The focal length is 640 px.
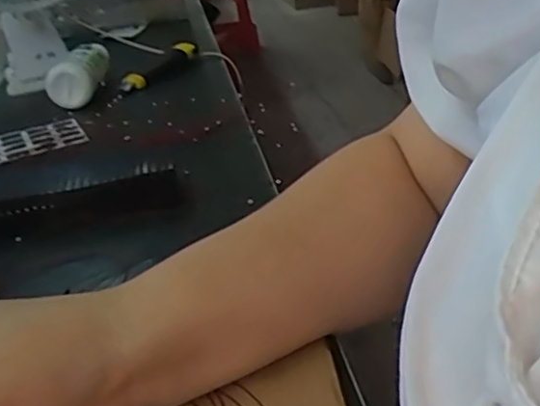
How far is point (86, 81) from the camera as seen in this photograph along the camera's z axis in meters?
0.730

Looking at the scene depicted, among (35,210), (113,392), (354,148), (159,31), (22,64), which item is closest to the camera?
(113,392)

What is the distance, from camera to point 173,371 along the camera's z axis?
25.3 centimetres

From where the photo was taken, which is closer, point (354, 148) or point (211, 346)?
point (211, 346)

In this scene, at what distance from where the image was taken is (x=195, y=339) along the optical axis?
25.3 cm

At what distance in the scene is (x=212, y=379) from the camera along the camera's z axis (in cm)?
27.2

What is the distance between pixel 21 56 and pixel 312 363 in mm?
664

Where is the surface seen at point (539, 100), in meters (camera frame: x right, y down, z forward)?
(0.073, -0.028, 0.173)

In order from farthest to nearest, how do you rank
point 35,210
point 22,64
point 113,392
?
point 22,64, point 35,210, point 113,392

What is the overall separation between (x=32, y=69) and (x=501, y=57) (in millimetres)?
748

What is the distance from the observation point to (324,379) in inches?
11.38

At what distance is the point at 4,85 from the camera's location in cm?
84.9

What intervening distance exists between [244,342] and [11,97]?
661 mm

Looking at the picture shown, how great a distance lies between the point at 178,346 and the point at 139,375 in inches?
0.70

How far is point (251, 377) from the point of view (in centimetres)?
28.6

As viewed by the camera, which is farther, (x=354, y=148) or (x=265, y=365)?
(x=354, y=148)

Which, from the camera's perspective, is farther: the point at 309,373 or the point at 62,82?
the point at 62,82

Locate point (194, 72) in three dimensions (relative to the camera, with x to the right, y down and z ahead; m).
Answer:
(-0.098, -0.169, 0.833)

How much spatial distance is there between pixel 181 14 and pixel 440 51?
0.994 metres

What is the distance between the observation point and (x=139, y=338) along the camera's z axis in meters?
0.235

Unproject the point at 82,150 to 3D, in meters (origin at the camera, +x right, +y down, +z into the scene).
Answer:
(-0.185, -0.051, 0.635)

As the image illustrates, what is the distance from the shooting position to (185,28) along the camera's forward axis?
3.840ft

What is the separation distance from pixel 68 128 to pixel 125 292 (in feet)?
1.486
